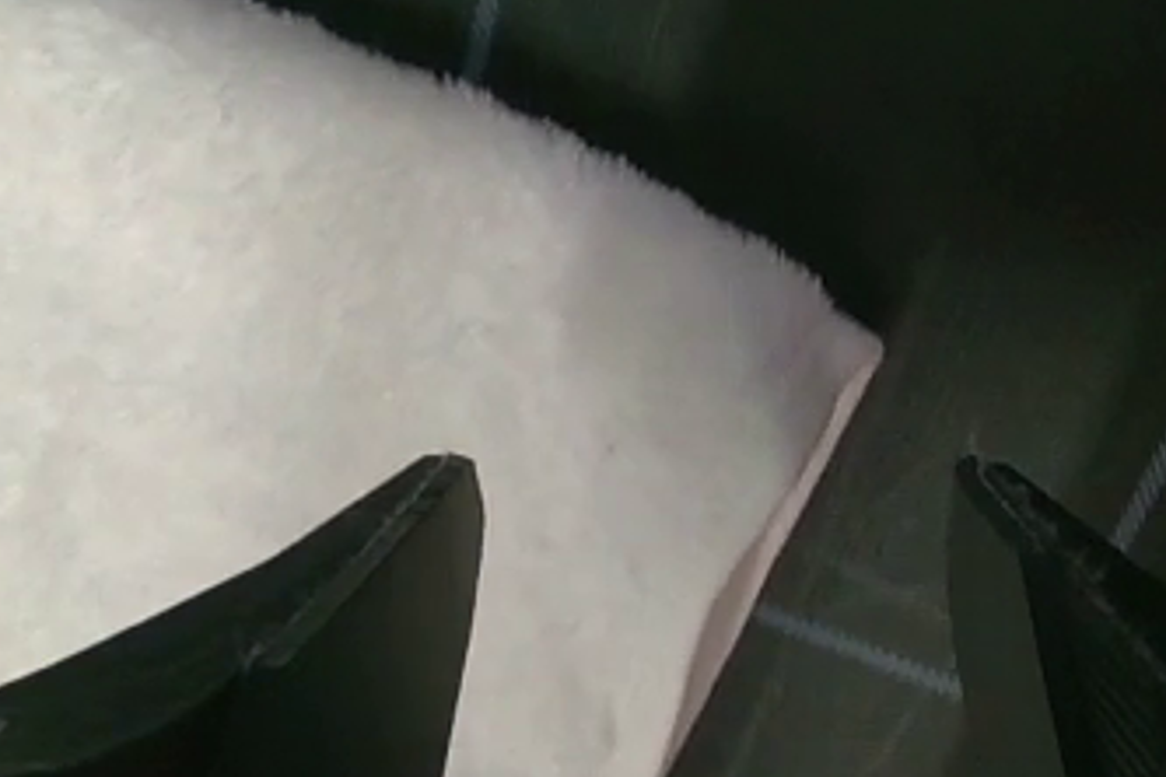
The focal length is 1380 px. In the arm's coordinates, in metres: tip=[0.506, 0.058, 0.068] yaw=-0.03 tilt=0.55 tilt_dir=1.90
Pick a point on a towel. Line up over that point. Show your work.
Towel: at (40, 267)
Spot straight below the gripper: (757, 383)
Offset right in the image ≈ -0.109 m
Offset up in the image ≈ 0.005 m
Image right, in the arm's axes = (cos(yaw), sin(yaw)) = (cos(-0.03), sin(-0.03)) = (1.000, -0.030)
Image up, in the arm's axes = (-sin(yaw), cos(yaw)) = (0.030, 1.000)
Move = offset right × image right + offset up × image up = -0.109 × (1.000, -0.030) + 0.005 × (0.030, 1.000) = (-0.109, 0.008) m
Target = tip + move = (0.506, 0.058) + (-0.109, 0.008) = (0.397, 0.066) m
Length of the move = √((-0.109)² + 0.008²) = 0.109 m
Lined up before moving (within 0.02 m)? 0.109 ≥ 0.02, so no
